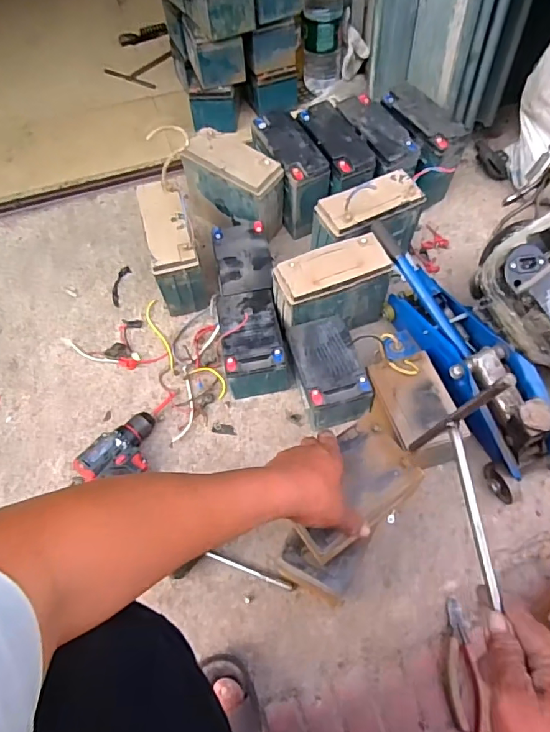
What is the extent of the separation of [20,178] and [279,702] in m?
1.167

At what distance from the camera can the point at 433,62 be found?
3.326 feet

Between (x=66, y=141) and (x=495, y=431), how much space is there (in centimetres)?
114.8

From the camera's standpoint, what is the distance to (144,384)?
2.911ft

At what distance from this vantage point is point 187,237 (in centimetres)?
80.9

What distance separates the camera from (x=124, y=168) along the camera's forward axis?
114.8cm

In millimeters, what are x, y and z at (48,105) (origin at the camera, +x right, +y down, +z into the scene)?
(-594, -685, 1313)

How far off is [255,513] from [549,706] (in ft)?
0.779

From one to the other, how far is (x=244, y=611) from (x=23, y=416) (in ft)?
1.630

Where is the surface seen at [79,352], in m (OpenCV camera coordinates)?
(-0.361, -0.026, 0.922)

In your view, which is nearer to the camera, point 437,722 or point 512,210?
point 437,722

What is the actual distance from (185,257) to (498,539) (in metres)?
0.645

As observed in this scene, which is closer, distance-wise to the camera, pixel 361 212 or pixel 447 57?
pixel 361 212

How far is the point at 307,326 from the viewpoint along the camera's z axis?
2.661 ft

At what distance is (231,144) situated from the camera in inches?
35.79

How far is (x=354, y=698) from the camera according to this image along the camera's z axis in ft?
2.182

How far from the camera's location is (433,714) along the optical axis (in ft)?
2.149

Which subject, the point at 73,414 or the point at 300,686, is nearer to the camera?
the point at 300,686

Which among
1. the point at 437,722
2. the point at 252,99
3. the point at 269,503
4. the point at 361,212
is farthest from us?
the point at 252,99

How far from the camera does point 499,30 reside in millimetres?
946

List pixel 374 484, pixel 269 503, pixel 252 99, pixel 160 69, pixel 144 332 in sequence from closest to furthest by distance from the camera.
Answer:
pixel 269 503 < pixel 374 484 < pixel 144 332 < pixel 252 99 < pixel 160 69

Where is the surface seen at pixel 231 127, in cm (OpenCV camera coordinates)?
(-10.2, -56.5, 118.5)

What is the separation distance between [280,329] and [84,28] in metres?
1.390
